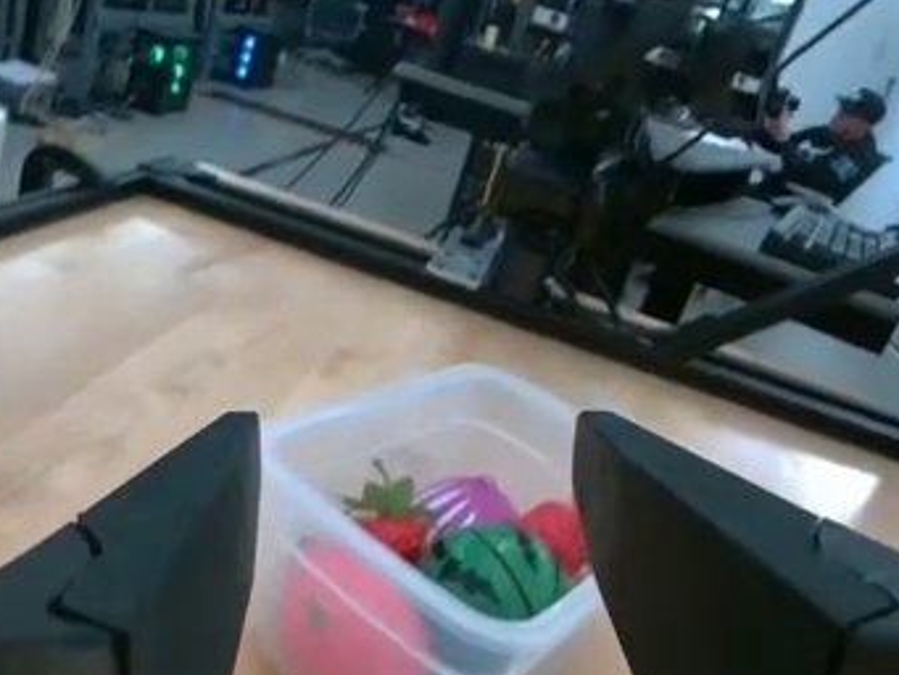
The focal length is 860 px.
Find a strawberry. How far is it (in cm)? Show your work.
Location: (407, 520)
Endpoints: (363, 485), (427, 536)
Size in pixels = sqrt((427 - 363)**2 + (536 - 485)**2) = 82 px
True size ~ 3.3 cm
Distance from the camera = focal length * true size / size in pixels = 860 * 3.3 / 82 = 34.6 cm
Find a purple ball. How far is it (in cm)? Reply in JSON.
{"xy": [465, 499], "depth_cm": 38.0}
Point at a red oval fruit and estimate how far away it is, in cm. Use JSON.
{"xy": [354, 665], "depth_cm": 28.3}
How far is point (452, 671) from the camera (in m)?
0.255
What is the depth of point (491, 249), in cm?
86.0
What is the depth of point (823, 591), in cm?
6.1
